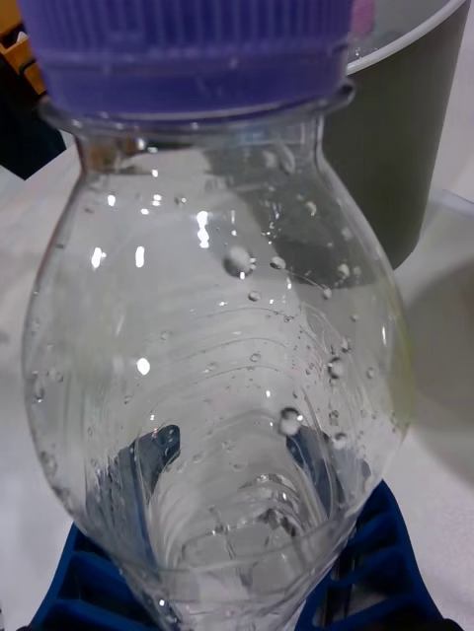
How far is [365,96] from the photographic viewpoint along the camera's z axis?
0.22 m

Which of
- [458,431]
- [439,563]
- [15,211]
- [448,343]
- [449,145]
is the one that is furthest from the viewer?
[15,211]

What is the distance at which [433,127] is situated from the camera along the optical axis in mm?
268

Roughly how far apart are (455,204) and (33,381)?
516 mm

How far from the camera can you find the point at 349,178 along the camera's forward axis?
0.883 feet

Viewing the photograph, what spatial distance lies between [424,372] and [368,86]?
0.723 feet

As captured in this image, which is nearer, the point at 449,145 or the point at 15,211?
the point at 449,145

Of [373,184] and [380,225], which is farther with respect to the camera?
[380,225]

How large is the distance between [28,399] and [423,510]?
0.42 m

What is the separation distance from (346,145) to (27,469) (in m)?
0.43

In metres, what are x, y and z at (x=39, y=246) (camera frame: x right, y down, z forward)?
(-0.315, -0.117, 0.630)

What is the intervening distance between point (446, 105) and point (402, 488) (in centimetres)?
28.2

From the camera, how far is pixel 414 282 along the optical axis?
0.37 metres

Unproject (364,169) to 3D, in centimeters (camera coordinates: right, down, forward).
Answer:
(9.0, -10.2, 26.3)

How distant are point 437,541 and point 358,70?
0.30m

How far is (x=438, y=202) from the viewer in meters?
0.41

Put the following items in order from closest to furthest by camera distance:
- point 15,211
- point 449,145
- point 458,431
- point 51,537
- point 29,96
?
point 458,431
point 51,537
point 449,145
point 15,211
point 29,96

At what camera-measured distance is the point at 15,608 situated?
34.0 cm

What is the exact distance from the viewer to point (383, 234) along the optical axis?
1.070ft

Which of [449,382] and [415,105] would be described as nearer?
[415,105]

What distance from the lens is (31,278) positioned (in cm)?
59.5

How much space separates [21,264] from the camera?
2.042 feet

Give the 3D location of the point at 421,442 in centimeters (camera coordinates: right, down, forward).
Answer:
(14.8, 9.8, 30.3)
